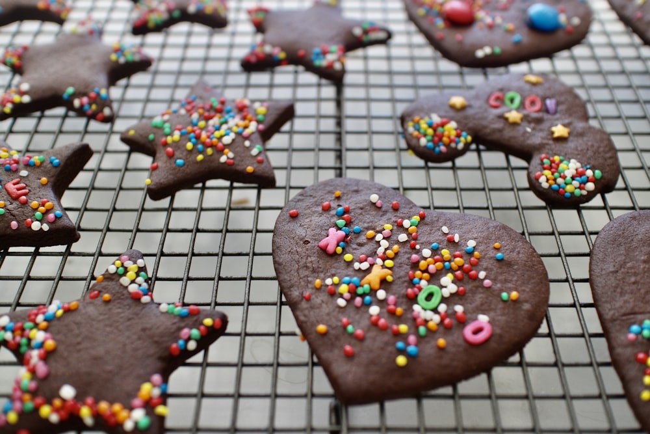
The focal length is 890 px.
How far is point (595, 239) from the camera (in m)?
0.29
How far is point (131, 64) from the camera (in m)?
0.36
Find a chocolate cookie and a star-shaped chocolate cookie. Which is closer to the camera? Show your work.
Chocolate cookie: at (403, 289), depth ≈ 27.6 cm
Star-shaped chocolate cookie: at (208, 140), depth ≈ 31.7 cm
Compare the depths: 27.6 < 31.7
Closer to the camera: chocolate cookie
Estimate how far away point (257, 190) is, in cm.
31.7
